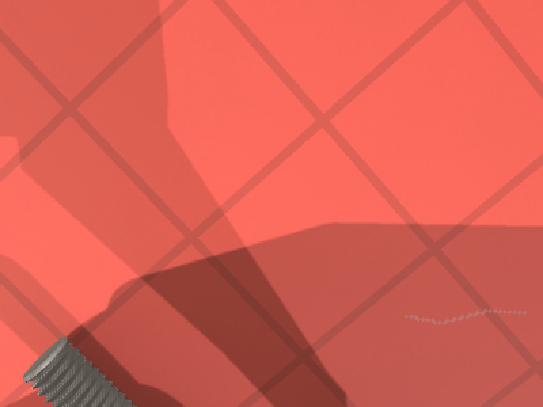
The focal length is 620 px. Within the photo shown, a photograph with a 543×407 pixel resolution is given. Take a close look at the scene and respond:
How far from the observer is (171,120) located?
0.103 meters

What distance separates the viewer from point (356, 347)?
113 mm

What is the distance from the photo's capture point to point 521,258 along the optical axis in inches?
4.41

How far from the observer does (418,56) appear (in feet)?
0.343

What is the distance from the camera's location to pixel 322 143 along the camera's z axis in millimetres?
106

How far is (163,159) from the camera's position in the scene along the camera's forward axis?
0.104 m

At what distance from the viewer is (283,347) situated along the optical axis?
0.366 feet

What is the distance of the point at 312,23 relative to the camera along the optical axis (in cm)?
10.2
